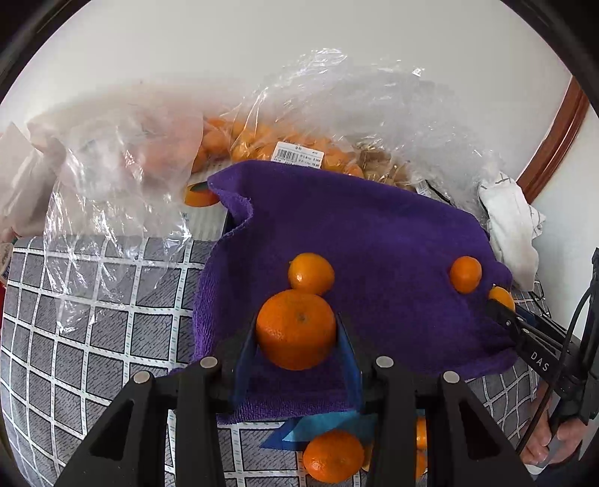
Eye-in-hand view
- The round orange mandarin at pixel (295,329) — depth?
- Its depth is about 10.1 cm.
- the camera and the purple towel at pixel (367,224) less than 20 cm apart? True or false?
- false
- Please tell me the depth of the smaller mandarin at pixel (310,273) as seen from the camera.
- Close to 16.1 cm.
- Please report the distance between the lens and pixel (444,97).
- Close to 24.8 cm.
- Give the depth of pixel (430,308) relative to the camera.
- 19.7 cm or so.
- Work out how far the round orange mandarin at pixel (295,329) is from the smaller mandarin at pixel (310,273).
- That's roughly 6.5 cm.
